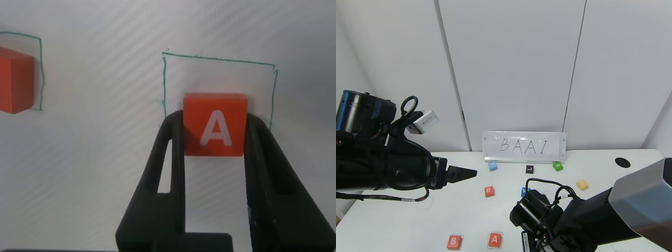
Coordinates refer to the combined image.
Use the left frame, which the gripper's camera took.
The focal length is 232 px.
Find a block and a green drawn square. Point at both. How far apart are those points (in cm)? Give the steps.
Block: pixel (215, 125), depth ≈ 11.2 cm
Green drawn square: pixel (219, 59), depth ≈ 11.4 cm
Difference across the image ≈ 3.3 cm
Depth difference = 11.4 - 11.2 = 0.2 cm
Straight-line distance = √(difference across the image² + depth difference²) = √(3.3² + 0.2²) = 3.3 cm
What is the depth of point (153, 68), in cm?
11.9
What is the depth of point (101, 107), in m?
0.130
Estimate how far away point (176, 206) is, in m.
0.074
